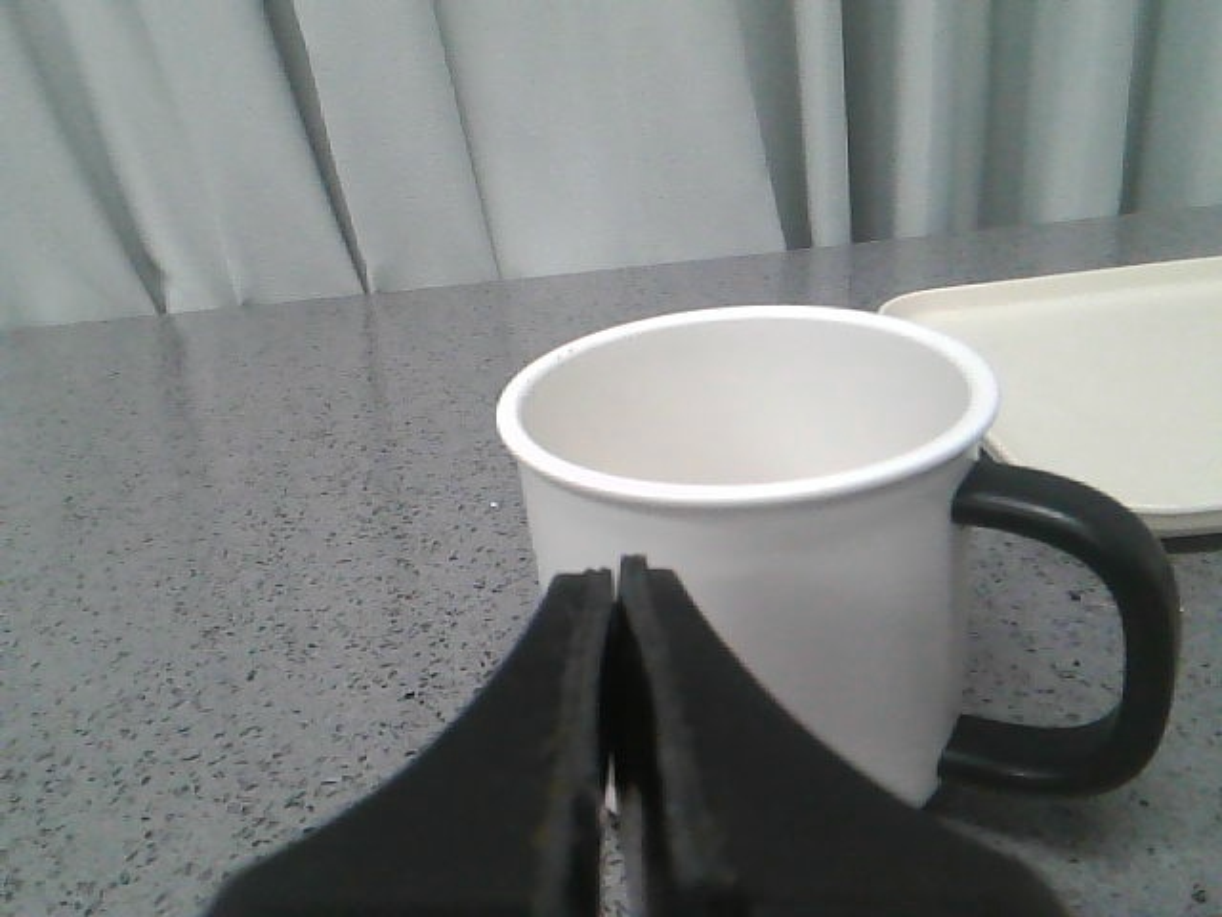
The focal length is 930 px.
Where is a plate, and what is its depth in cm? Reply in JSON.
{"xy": [1089, 373], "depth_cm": 37.2}
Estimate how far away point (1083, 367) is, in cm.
37.9
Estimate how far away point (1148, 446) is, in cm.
31.4
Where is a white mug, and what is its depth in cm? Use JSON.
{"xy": [764, 554], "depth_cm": 14.5}
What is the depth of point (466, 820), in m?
0.064
